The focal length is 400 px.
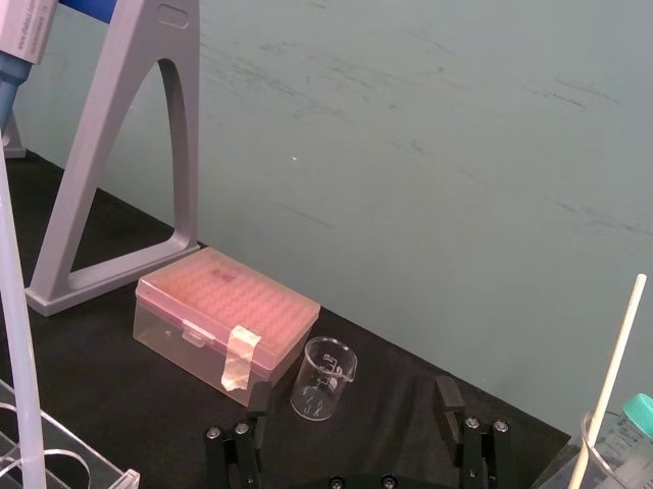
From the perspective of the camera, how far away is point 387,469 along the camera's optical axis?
0.899ft

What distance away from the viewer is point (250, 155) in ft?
2.371

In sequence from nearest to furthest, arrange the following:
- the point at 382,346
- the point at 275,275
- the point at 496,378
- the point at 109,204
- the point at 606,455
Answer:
the point at 606,455 < the point at 382,346 < the point at 109,204 < the point at 496,378 < the point at 275,275

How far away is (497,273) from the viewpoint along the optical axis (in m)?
0.617

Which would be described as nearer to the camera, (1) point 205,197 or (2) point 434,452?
(2) point 434,452

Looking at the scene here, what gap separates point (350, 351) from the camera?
28.9 cm

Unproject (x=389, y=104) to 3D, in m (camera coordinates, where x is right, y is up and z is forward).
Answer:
(0.089, 0.224, 0.611)

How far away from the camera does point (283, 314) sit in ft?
1.012

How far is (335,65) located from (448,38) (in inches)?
6.74

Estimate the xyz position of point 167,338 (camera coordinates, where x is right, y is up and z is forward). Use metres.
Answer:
(-0.118, -0.064, 0.291)

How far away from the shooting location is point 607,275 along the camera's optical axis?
56.1 centimetres

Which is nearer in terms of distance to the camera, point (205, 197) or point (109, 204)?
point (109, 204)

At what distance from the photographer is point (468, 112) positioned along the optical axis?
1.879ft

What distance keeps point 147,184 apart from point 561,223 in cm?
75.5

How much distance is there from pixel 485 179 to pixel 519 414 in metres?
0.341

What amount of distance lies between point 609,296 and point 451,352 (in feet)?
0.815

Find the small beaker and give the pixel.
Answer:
(323,379)

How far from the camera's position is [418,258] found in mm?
658
